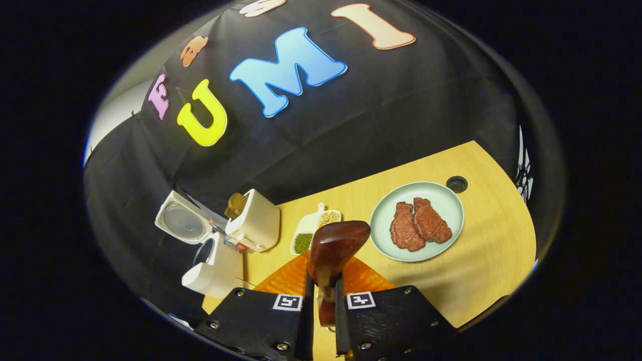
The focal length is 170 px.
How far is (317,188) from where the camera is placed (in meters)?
0.71

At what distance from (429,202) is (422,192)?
3.8 cm

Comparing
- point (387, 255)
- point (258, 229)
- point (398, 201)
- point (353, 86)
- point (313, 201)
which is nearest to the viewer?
point (387, 255)

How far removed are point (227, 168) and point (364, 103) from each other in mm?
686

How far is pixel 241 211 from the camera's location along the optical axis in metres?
0.48

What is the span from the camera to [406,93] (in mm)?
365

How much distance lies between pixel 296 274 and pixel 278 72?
596mm

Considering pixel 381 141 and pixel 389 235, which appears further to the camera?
pixel 381 141

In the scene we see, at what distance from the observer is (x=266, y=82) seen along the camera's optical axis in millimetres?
430

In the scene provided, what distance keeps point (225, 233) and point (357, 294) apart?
0.58m

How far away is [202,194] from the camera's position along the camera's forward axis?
2.672 ft

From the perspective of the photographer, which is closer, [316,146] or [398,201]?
[398,201]

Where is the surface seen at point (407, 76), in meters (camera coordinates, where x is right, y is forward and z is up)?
(0.257, 0.325, 0.366)

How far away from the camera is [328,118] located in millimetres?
497

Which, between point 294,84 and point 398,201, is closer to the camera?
point 398,201

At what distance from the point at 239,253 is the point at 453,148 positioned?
84.3 centimetres

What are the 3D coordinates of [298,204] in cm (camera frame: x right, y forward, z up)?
(-9.2, 62.6, -9.4)

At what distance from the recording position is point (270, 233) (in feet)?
1.64

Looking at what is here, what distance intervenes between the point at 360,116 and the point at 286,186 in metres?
0.47

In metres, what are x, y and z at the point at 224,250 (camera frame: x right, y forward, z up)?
(-0.347, 0.446, -0.273)

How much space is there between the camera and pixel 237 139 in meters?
0.60

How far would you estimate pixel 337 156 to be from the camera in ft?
1.94

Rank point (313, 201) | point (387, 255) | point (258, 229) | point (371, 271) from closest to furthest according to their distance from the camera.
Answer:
point (371, 271) < point (387, 255) < point (258, 229) < point (313, 201)
